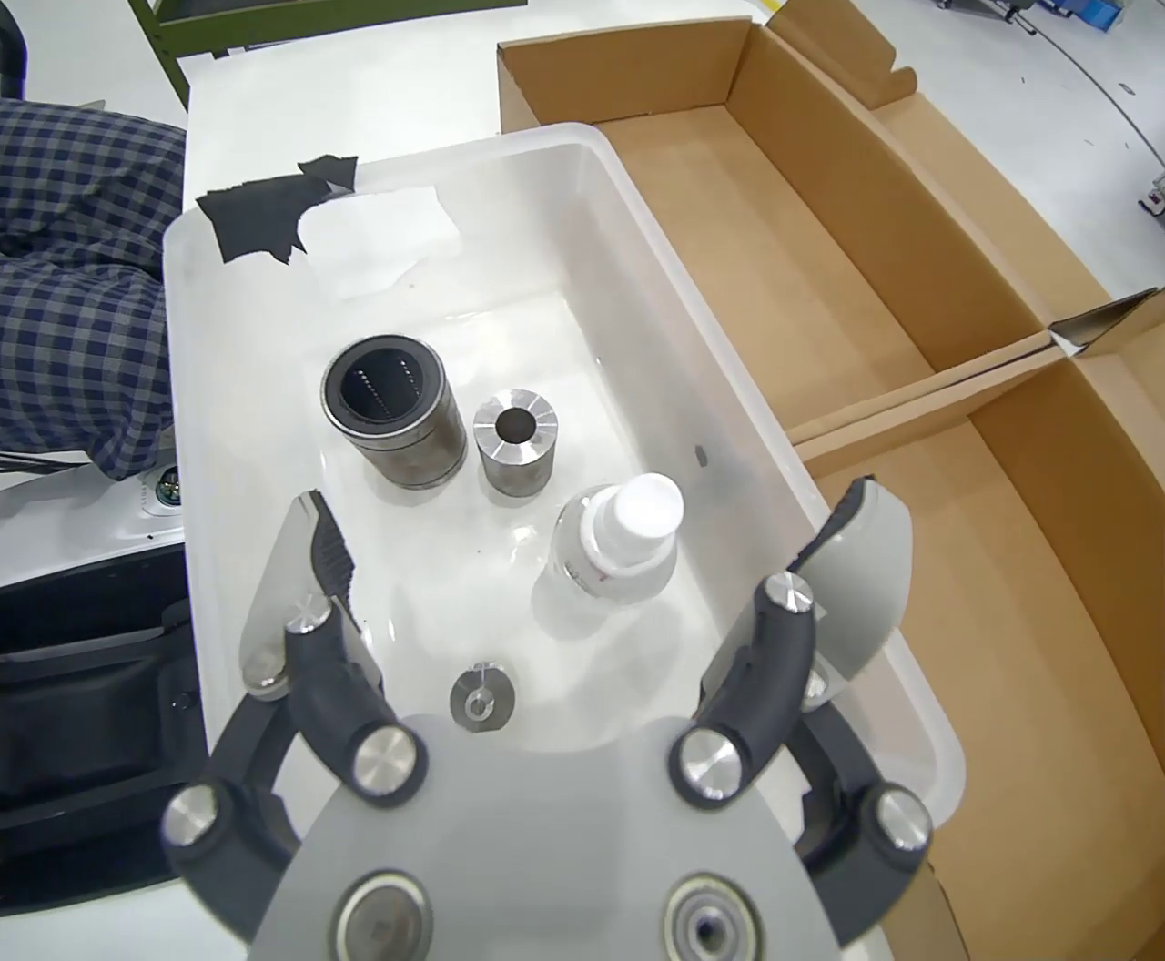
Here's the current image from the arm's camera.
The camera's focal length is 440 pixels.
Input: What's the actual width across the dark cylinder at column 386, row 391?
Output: 4.8 centimeters.
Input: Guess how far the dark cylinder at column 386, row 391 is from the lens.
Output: 20.6 centimeters.
